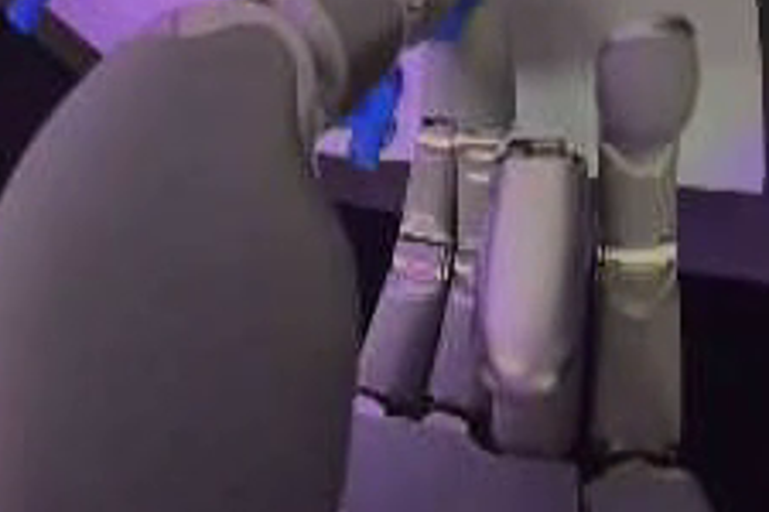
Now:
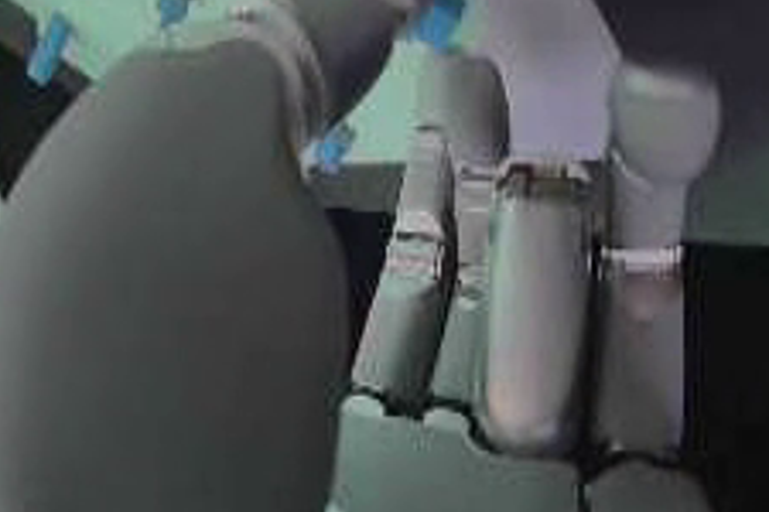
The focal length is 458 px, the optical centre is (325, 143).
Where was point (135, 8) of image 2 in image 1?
out of view
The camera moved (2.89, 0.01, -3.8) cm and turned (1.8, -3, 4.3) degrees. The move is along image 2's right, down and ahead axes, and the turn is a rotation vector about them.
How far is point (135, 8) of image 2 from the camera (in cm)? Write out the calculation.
In image 1: out of view, so can't triangulate
Depth ≈ 23.2 cm
